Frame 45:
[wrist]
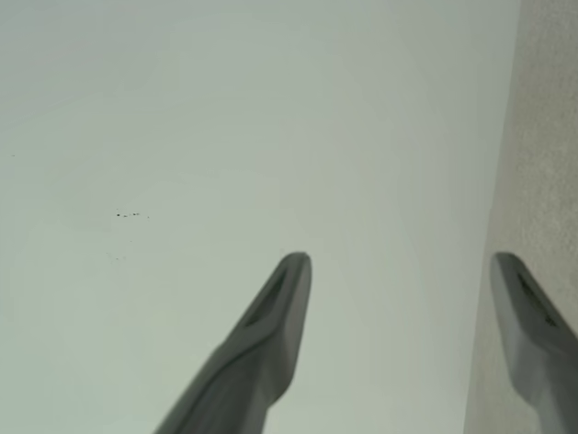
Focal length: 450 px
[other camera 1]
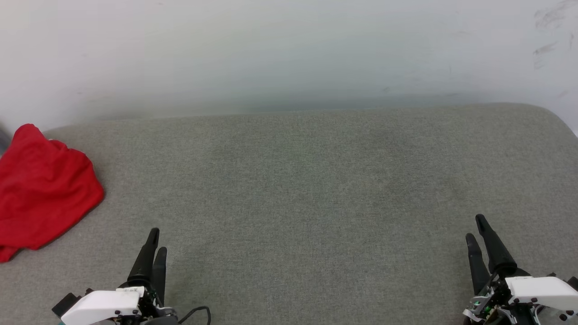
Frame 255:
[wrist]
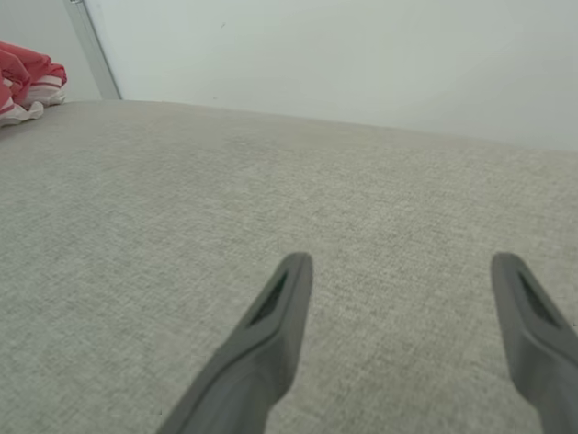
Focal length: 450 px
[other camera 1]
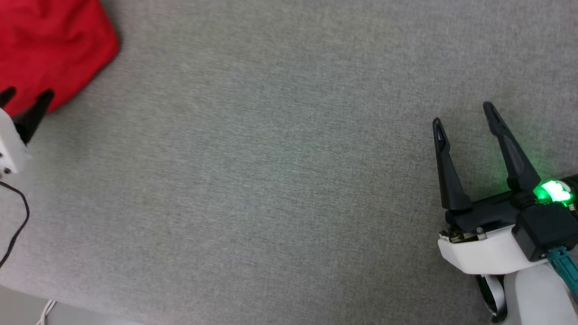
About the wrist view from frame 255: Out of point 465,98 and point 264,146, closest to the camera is point 264,146.
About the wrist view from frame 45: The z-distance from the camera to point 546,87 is 253 millimeters.
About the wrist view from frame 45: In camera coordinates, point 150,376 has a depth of 955 millimeters.
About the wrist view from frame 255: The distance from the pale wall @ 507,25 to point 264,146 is 288 millimeters.
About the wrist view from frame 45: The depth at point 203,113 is 652 millimeters.
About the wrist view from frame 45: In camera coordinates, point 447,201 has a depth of 667 millimeters.
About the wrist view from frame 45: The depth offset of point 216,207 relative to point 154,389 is -248 millimeters.
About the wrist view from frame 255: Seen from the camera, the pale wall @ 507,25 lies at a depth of 408 millimeters.
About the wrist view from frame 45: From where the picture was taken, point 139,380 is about 967 millimeters away.
